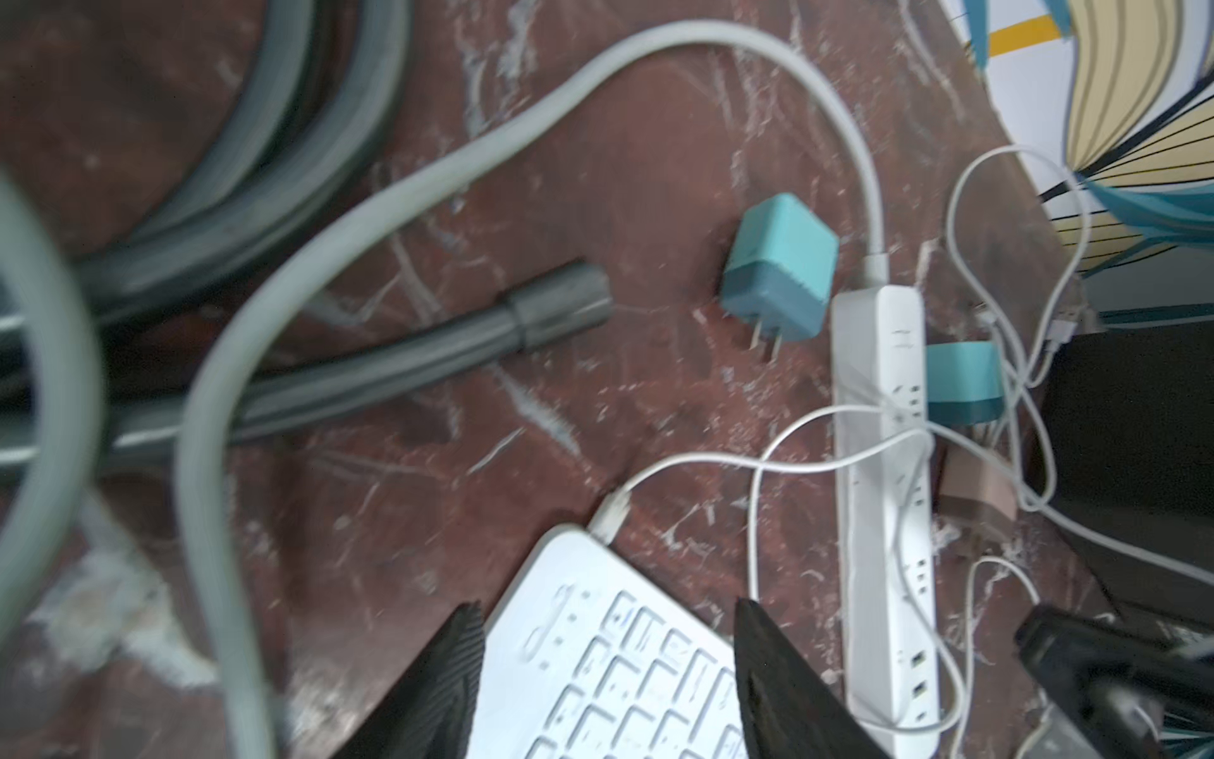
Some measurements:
Quick one: the teal charger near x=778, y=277 narrower than 3 cm? (Y/N) Answer: N
To land on the white keyboard near x=609, y=673, should the teal charger move up or down on screen? Answer: Down
